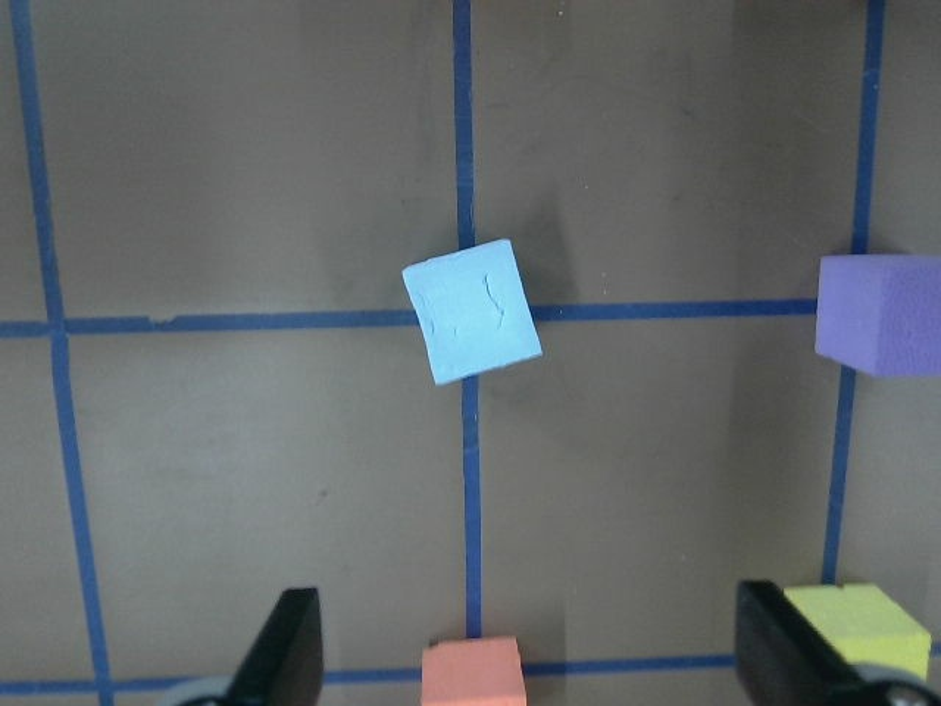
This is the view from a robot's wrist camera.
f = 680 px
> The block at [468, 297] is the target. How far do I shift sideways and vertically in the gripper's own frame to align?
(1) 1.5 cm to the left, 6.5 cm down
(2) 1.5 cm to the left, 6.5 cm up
2
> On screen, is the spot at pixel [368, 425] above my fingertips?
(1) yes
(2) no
1
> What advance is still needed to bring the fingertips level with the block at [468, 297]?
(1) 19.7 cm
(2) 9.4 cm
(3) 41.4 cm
1
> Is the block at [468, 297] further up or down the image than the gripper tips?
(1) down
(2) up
2
